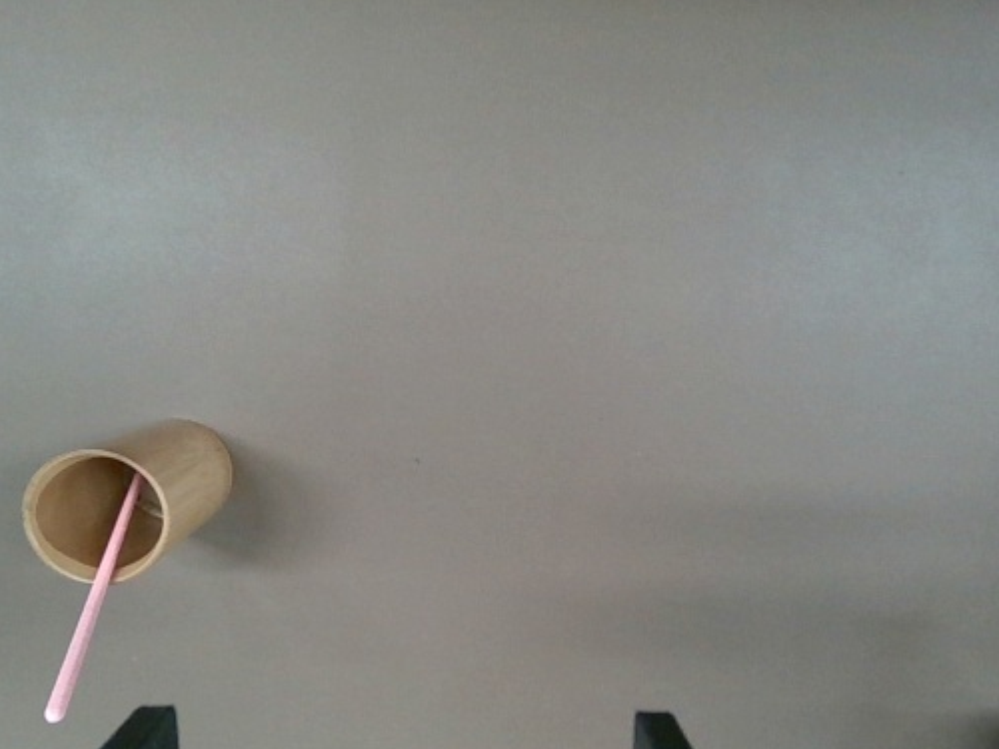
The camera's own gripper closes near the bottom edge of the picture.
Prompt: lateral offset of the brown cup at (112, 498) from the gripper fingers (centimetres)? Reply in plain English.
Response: The left-right offset of the brown cup at (112, 498) with respect to the end effector is 22.2 centimetres to the left.

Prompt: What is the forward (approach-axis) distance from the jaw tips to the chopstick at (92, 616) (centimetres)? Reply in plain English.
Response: Counting only the direction the gripper points, the chopstick at (92, 616) is ahead of the jaw tips by 24.3 centimetres.

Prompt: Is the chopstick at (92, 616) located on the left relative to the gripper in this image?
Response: Yes.

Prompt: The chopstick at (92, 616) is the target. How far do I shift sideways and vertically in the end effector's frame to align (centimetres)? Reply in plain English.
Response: The in-plane displacement from the gripper axis to the chopstick at (92, 616) amounts to 18.5 centimetres to the left and 5.8 centimetres down.

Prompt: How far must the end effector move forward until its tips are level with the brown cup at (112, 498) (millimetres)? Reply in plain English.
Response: Ignoring sideways offset, the brown cup at (112, 498) is ahead of the fingertips along the approach axis by 357 millimetres.

